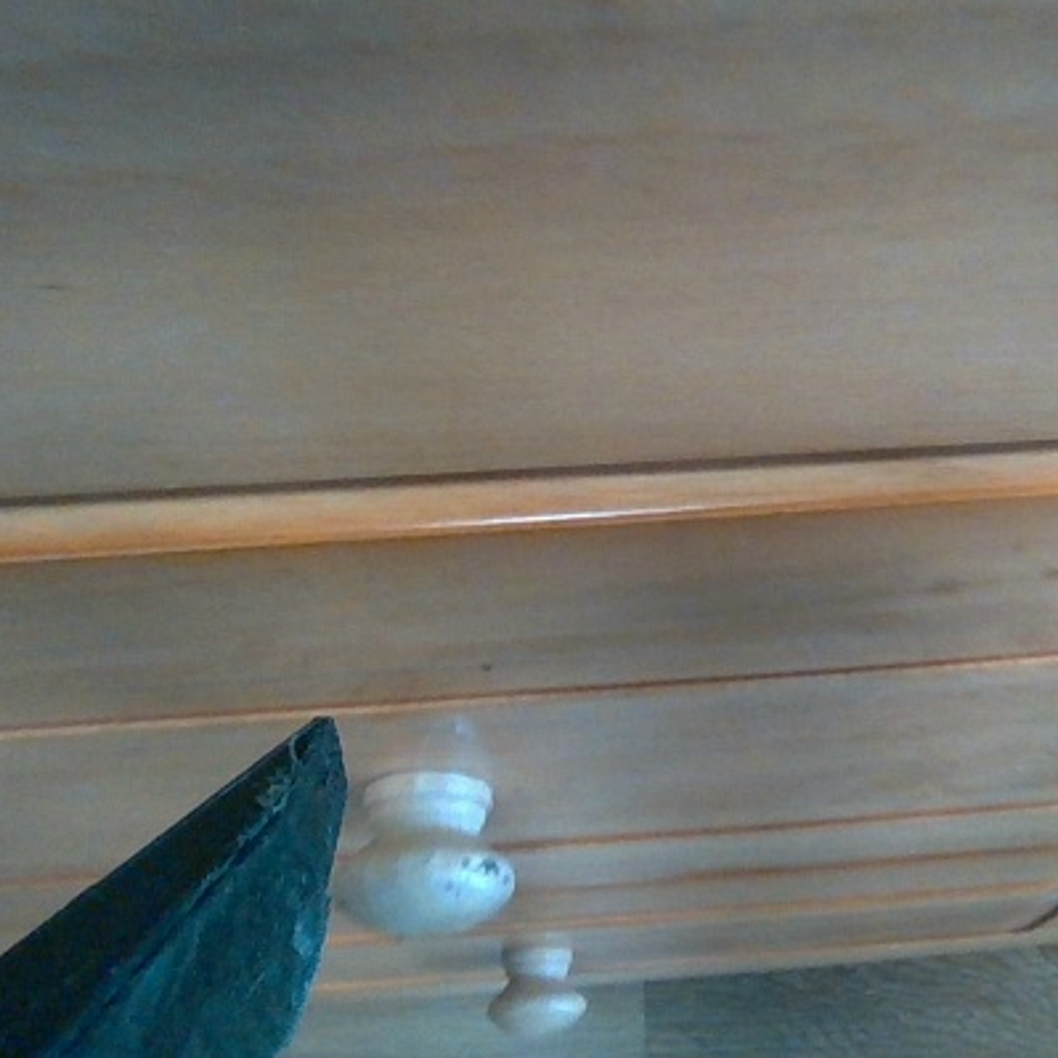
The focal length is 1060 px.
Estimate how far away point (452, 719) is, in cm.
13.1
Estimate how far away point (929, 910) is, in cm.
27.6
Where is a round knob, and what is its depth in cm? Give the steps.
Location: (428, 879)
Edges: (425, 772), (425, 932)
Apparent size = 932 - 772 = 160 px
True size ~ 2.1 cm
Distance = focal length * true size / apparent size = 1060 * 2.1 / 160 = 13.9 cm
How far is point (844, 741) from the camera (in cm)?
14.7
